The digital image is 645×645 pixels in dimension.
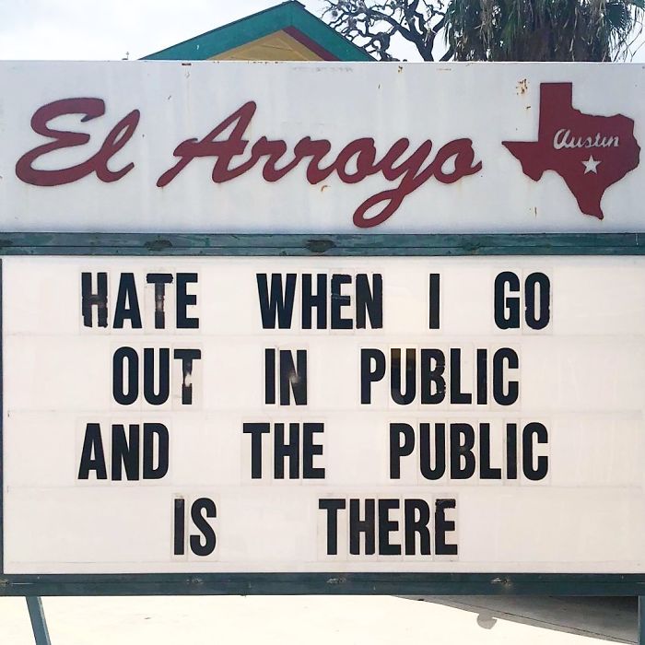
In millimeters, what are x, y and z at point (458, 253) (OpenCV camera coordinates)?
(753, -381, 4398)

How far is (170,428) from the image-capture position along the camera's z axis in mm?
4391

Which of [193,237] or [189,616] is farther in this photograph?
[189,616]

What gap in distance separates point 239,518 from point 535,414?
5.75 feet

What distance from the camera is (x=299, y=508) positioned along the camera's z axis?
4.44 meters

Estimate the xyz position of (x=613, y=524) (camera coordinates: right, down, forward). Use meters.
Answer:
(1.63, 1.13, 4.44)

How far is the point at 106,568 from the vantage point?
4430 mm

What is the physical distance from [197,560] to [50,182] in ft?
7.37

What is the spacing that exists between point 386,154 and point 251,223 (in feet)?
2.76

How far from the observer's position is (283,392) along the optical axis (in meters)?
4.39

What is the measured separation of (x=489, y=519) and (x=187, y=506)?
1.69 meters

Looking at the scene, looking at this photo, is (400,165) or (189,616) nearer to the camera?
(400,165)

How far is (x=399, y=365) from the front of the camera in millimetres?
4395

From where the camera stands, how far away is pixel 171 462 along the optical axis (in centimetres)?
440

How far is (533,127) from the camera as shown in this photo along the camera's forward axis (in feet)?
14.4

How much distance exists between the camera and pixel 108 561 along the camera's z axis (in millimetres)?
4430

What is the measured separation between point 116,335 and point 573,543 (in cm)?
279

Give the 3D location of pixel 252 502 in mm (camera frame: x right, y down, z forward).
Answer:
(-394, 1006, 4430)

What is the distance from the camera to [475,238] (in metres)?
4.40

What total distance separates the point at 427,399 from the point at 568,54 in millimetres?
12598

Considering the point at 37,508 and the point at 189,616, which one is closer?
the point at 37,508
